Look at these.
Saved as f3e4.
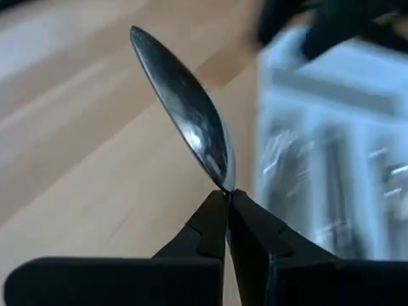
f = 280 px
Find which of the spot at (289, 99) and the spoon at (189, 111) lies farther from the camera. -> spot at (289, 99)
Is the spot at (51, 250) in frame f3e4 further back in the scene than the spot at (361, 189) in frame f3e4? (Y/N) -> N
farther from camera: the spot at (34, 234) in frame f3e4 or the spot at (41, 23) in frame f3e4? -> spot at (41, 23) in frame f3e4
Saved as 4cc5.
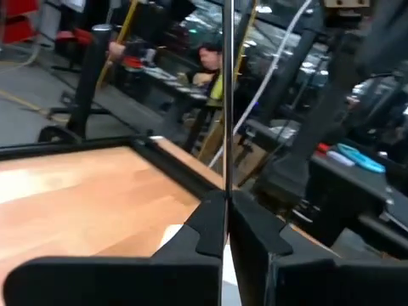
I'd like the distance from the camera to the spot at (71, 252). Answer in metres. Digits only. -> 0.350
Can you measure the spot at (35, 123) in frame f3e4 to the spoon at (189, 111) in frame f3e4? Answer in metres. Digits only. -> 0.254
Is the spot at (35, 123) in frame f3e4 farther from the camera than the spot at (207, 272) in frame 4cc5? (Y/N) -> Y
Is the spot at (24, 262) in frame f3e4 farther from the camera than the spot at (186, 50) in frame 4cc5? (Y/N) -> N
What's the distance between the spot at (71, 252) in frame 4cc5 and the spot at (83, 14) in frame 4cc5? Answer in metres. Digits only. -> 4.333
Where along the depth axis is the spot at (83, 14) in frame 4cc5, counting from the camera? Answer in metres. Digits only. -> 3.823
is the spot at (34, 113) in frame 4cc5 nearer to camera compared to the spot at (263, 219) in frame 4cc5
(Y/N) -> N
